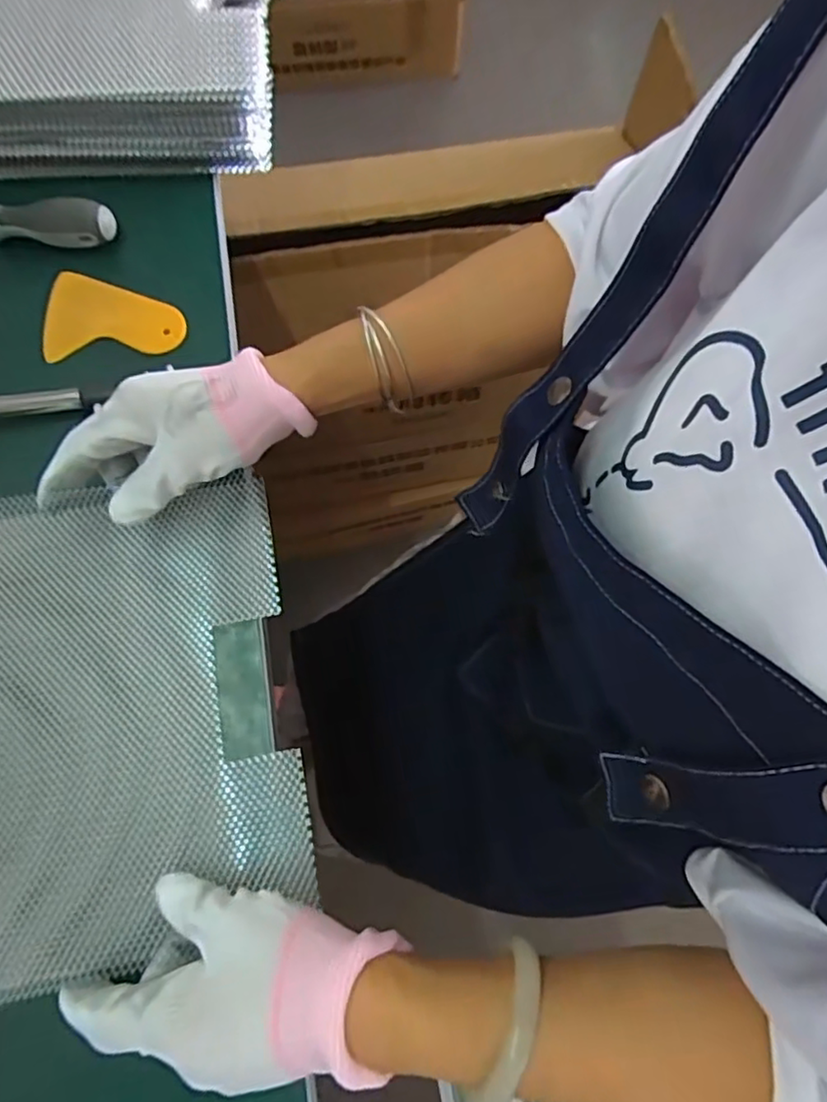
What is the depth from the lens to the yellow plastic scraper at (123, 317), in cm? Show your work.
Edges: (42, 332), (186, 320)
Physical span parallel to the image plane ≈ 9.6 cm
Span in pixels = sqrt((186 - 42)^2 + (332 - 320)^2) = 144 px
Focal length ≈ 630 px
Depth = focal length * physical span / span in pixels = 630 * 9.6 / 144 = 42.0 cm
